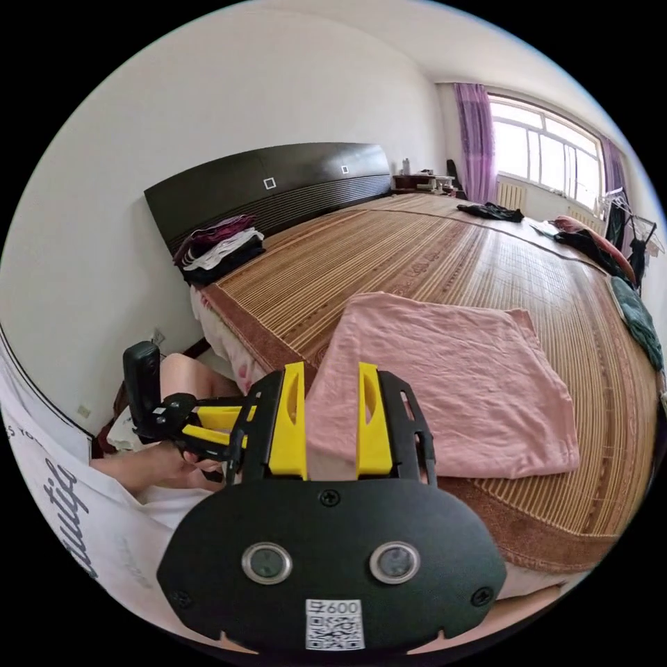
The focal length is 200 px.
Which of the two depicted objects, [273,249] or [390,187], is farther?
[390,187]

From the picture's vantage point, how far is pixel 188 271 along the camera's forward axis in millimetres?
994

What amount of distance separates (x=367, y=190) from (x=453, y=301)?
228.4cm

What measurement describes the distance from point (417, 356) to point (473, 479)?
0.233 meters

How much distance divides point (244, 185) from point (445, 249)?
149.4cm

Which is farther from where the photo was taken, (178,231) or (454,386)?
(178,231)

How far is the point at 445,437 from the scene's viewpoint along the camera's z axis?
24.6cm

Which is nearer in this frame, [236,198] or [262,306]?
[262,306]

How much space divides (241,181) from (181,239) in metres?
0.637

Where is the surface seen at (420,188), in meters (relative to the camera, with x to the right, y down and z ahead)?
(1.276, -2.132, 2.071)

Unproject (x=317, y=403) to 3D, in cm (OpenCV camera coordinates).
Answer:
(-1.9, 10.2, 31.5)

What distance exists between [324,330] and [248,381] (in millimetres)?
225

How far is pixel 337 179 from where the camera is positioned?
5.366 ft

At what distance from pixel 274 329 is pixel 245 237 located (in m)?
0.717

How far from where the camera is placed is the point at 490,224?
873mm

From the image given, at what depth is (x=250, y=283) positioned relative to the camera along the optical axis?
0.750 meters

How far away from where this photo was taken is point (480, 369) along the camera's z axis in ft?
0.986

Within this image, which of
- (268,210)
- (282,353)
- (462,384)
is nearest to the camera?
(462,384)

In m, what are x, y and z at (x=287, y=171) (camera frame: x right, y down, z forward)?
(-0.368, -1.475, 1.306)

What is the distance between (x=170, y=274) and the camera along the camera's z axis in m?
1.149

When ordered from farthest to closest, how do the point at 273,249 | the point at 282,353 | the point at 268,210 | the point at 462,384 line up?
1. the point at 268,210
2. the point at 273,249
3. the point at 282,353
4. the point at 462,384

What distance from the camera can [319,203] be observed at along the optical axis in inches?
64.62

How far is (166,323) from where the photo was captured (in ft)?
4.192
